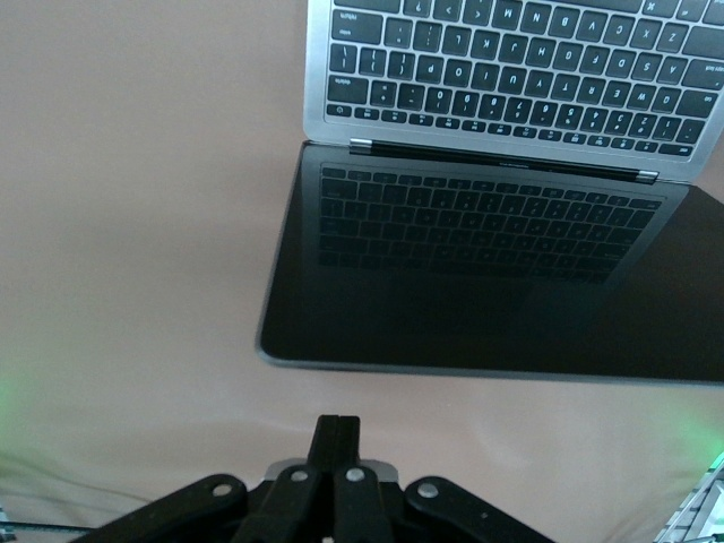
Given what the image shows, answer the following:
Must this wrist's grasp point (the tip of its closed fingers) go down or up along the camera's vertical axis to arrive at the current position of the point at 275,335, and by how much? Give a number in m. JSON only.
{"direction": "up", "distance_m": 0.042}

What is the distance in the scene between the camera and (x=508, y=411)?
0.451m

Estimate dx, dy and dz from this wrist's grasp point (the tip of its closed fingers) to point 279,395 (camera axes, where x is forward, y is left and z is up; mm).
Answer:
(259, 72, -53)

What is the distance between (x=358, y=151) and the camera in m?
0.305

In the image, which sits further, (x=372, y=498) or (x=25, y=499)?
(x=25, y=499)

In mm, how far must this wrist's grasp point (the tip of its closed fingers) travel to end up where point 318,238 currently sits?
91

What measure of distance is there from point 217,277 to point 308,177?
0.469 feet

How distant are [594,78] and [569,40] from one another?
0.032 meters

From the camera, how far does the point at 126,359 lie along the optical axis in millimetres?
392

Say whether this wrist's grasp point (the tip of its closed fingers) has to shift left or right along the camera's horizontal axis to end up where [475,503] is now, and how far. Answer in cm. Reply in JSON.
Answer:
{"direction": "right", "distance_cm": 3.7}

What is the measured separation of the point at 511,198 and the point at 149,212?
0.258 meters

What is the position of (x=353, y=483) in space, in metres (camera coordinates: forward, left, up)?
(0.113, 0.003, -0.054)

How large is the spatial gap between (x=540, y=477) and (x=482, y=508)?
478 mm

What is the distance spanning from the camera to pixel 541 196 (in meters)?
0.279

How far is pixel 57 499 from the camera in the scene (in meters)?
0.481

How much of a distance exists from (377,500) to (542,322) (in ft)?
0.333

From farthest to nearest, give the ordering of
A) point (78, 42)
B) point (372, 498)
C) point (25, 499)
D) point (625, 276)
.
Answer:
point (25, 499)
point (78, 42)
point (625, 276)
point (372, 498)

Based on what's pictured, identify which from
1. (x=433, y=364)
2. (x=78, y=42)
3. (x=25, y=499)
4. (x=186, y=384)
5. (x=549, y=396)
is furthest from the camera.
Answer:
(x=25, y=499)

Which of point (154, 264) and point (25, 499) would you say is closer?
point (154, 264)

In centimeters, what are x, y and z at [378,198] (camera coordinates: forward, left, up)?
(24.8, -0.7, 4.4)

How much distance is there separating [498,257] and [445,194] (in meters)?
0.069

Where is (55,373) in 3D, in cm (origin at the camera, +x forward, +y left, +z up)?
(39.6, 28.2, -8.9)

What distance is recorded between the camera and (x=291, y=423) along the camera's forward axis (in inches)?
17.41

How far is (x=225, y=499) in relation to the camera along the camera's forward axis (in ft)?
0.347

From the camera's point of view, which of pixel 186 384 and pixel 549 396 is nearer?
pixel 186 384

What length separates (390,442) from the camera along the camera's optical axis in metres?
0.464

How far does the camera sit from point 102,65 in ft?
0.913
